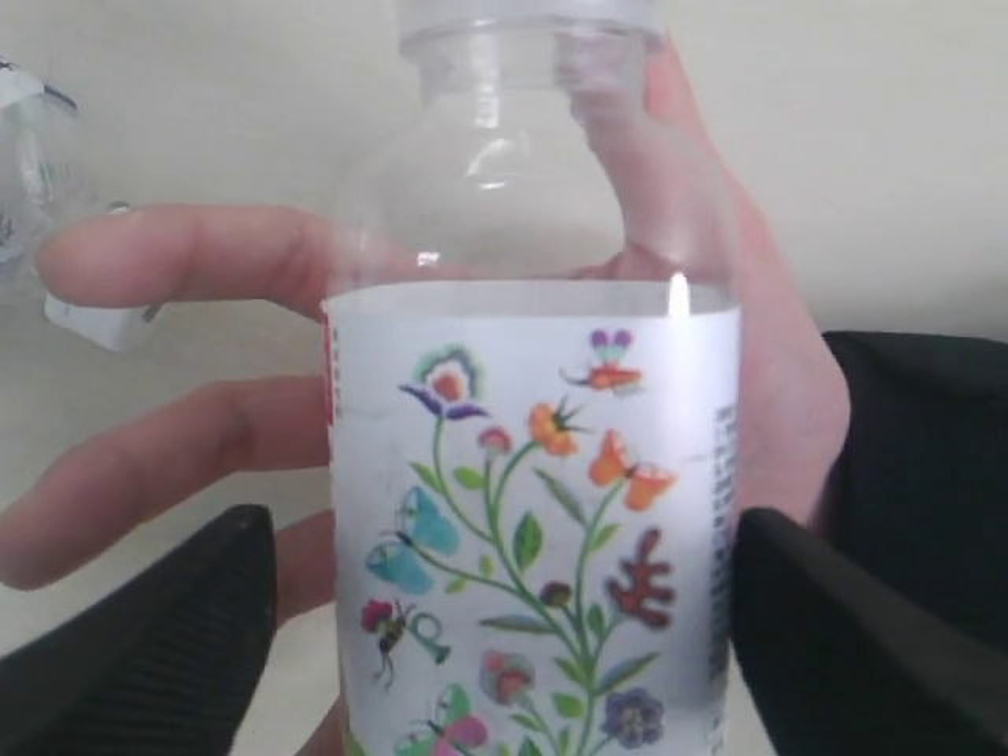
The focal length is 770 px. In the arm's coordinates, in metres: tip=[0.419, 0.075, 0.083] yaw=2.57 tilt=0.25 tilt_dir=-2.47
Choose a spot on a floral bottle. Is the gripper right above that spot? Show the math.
Floral bottle: pixel (533, 318)
Where the gripper would land: (497, 553)
Offset right in the image ≈ 0.001 m
Offset up in the image ≈ 0.039 m
Image right, in the arm's axes = (cos(yaw), sin(yaw)) = (cos(2.57), sin(2.57)) = (-0.841, 0.541)
Image up, in the arm's axes = (-sin(yaw), cos(yaw)) = (-0.541, -0.841)
Move = offset right × image right + offset up × image up = 0.001 × (-0.841, 0.541) + 0.039 × (-0.541, -0.841) = (-0.022, -0.032) m
New position = tip + move = (0.419, 0.075) + (-0.022, -0.032) = (0.397, 0.043) m
Distance to move = √((-0.022)² + (-0.032)²) = 0.039 m
Lined up (within 0.02 m)? 0.039 ≥ 0.02, so no
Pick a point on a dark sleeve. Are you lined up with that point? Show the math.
Dark sleeve: pixel (922, 473)
Where the gripper would land: (497, 553)
Offset right in the image ≈ 0.086 m
Offset up in the image ≈ 0.005 m
Image right, in the arm's axes = (cos(yaw), sin(yaw)) = (cos(2.57), sin(2.57)) = (-0.841, 0.541)
Image up, in the arm's axes = (-sin(yaw), cos(yaw)) = (-0.541, -0.841)
Move = offset right × image right + offset up × image up = 0.086 × (-0.841, 0.541) + 0.005 × (-0.541, -0.841) = (-0.075, 0.042) m
New position = tip + move = (0.419, 0.075) + (-0.075, 0.042) = (0.344, 0.117) m
Distance to move = √((-0.075)² + 0.042²) = 0.086 m
Lined up (within 0.02 m)? 0.086 ≥ 0.02, so no
